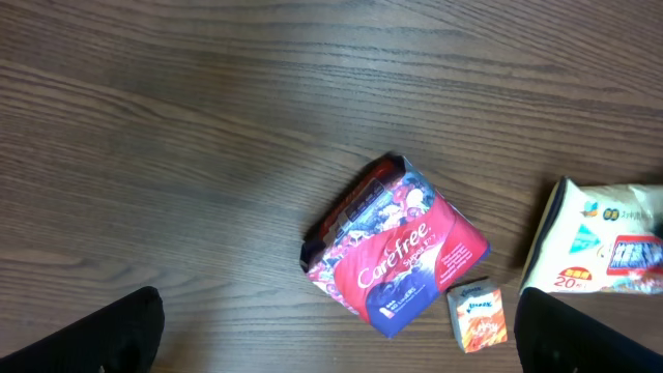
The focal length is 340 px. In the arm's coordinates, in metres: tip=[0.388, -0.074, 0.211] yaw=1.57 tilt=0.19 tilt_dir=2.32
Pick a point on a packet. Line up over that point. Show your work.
Packet: pixel (395, 244)
Going straight down, the gripper lands at: (297, 147)
Offset right in the image ~ 0.074 m
Offset up in the image ~ -0.066 m
Image right, in the arm's axes = (cos(yaw), sin(yaw)) = (cos(1.57), sin(1.57)) = (0.001, 1.000)
Image up, in the arm's axes = (-sin(yaw), cos(yaw)) = (-1.000, 0.001)
Move = offset right * image right + offset up * image up = 0.074 * (0.001, 1.000) + (-0.066) * (-1.000, 0.001) = (0.066, 0.074) m
New position = tip + move = (0.388, -0.074) + (0.066, 0.074) = (0.454, 0.000) m
Distance to move = sqrt(0.066**2 + 0.074**2) = 0.099 m
Lined up before moving (within 0.02 m)? 0.099 >= 0.02, so no
